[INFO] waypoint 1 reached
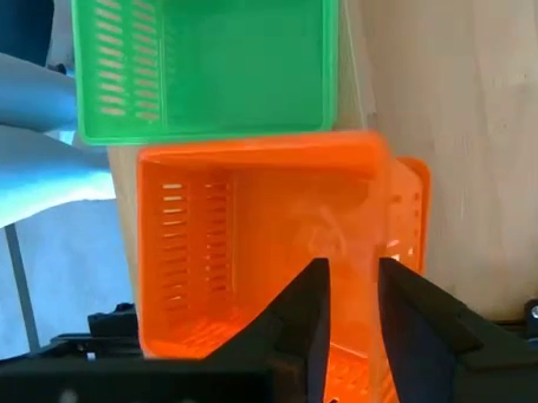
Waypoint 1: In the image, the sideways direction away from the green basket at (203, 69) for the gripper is right.
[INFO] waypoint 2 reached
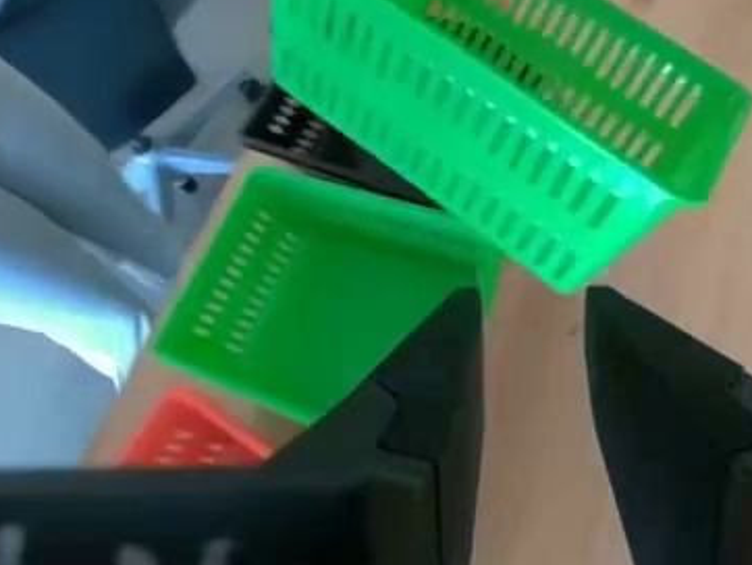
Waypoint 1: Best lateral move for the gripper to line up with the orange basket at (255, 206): left.
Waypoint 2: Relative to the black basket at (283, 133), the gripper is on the right.
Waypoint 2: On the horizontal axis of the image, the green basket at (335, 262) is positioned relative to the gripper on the left.
